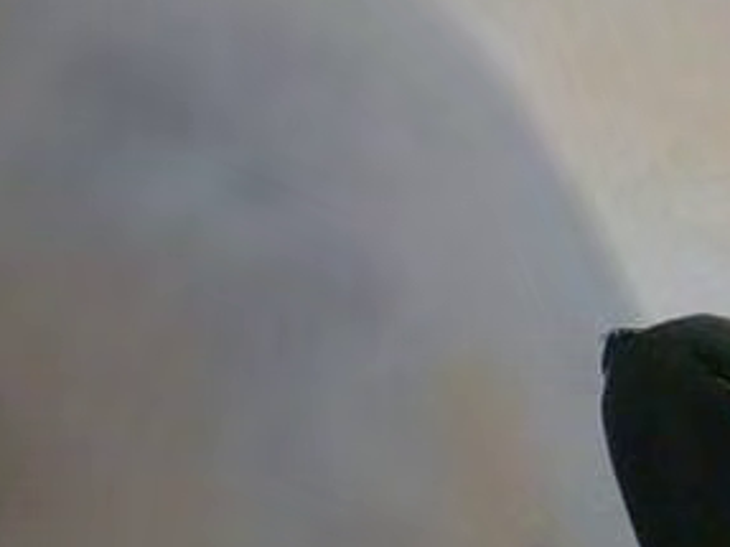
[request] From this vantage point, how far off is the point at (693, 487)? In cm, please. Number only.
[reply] 9.2
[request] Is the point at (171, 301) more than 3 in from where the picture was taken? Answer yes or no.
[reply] yes
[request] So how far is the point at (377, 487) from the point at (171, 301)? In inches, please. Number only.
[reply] 1.4
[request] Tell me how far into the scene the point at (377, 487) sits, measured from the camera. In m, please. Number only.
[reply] 0.130
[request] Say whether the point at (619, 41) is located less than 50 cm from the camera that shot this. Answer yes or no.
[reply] no
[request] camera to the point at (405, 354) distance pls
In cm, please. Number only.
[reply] 15.2
